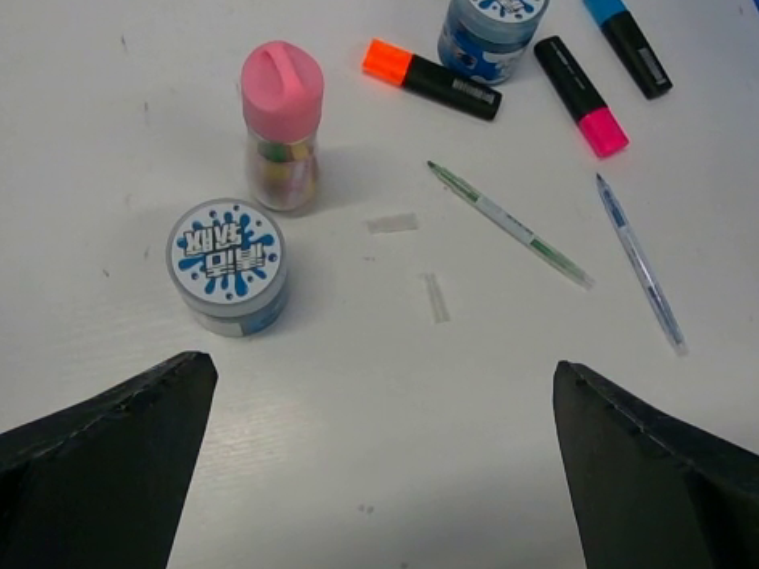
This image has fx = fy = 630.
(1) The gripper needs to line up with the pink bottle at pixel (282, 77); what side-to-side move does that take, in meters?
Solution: left by 0.055 m
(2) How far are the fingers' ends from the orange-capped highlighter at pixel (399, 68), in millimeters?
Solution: 356 mm
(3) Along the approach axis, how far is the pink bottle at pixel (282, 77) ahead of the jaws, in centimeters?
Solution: 19.4 cm
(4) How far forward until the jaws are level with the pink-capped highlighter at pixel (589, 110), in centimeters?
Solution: 32.9 cm
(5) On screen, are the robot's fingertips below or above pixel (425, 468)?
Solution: above
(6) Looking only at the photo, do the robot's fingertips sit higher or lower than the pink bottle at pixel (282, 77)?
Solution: lower
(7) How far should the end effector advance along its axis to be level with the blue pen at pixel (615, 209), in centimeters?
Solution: 26.7 cm
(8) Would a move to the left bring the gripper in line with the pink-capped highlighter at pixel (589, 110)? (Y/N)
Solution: N
